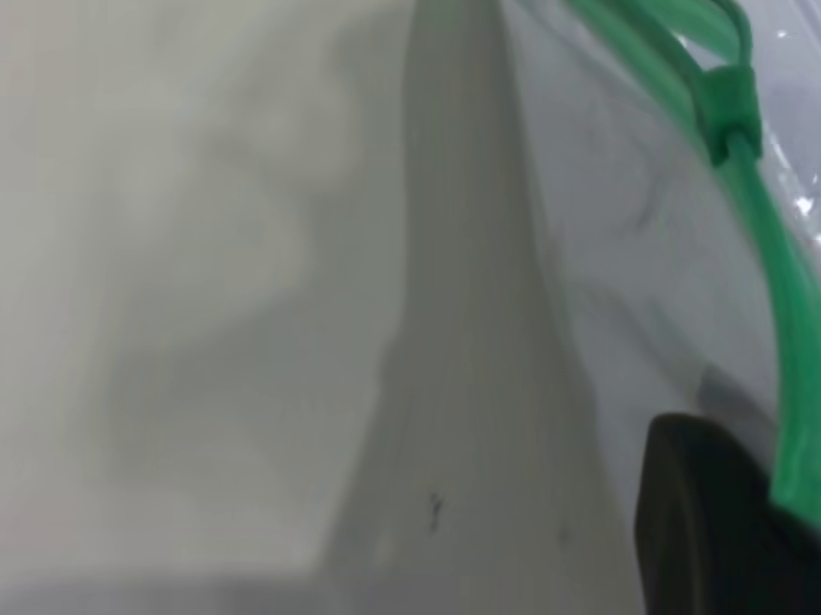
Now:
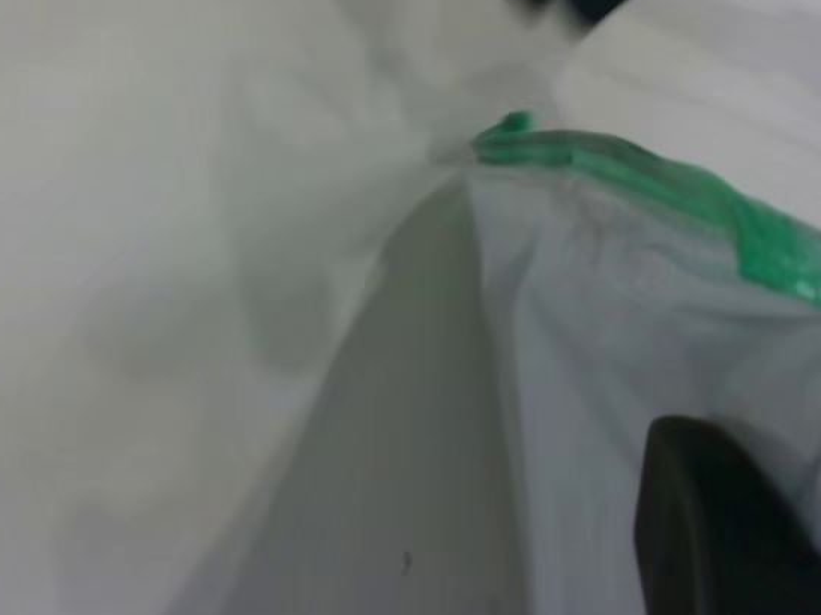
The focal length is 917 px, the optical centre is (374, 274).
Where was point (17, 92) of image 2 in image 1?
out of view
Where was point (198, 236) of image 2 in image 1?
[76, 81]
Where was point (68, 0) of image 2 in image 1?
out of view
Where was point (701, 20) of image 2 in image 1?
out of view
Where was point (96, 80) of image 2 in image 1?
out of view
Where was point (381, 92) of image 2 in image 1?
out of view
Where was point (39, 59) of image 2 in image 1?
out of view
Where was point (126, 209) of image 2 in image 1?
out of view
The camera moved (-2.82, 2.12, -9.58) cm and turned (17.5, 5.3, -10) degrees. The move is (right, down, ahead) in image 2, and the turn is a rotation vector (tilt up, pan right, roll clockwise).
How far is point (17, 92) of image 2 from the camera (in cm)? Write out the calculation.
Same point in image 1: out of view, so can't triangulate
Depth by eye ≈ 32.3 cm
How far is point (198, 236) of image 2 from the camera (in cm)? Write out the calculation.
Same point in image 1: (76, 81)
Lens distortion: small
With the camera's turn undone = (76, 81) rotated by (-17.5, -5.3, 10) degrees = (2, 305)
Shift in x = 2 − 198 = -196 px
Pixels from centre = 2 − 374 = -372 px
Depth = (focal length × move right − pixels from centre × move ahead) / shift = (917 × (-2.82) − (-372) × (-9.58)) / (-196) = (-2585.94 − 3563.76) / (-196) = -6149.7 / (-196) = 31.4 cm
